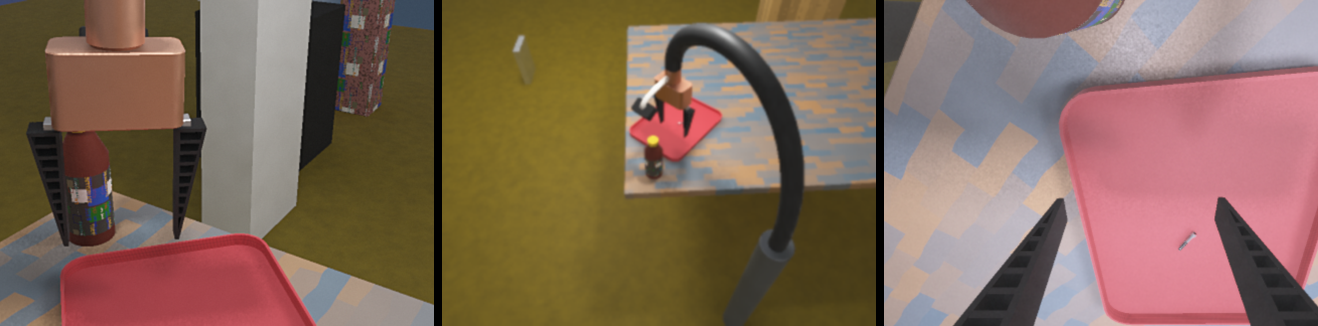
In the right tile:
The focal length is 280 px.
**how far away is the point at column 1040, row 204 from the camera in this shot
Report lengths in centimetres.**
28.1cm

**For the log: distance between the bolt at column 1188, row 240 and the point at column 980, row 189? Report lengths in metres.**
0.211m

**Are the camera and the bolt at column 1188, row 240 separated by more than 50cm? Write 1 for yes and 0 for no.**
0

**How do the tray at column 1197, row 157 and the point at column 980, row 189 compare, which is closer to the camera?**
The tray at column 1197, row 157

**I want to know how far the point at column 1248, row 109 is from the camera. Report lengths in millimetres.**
201mm

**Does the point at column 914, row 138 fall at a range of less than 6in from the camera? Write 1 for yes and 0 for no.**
0

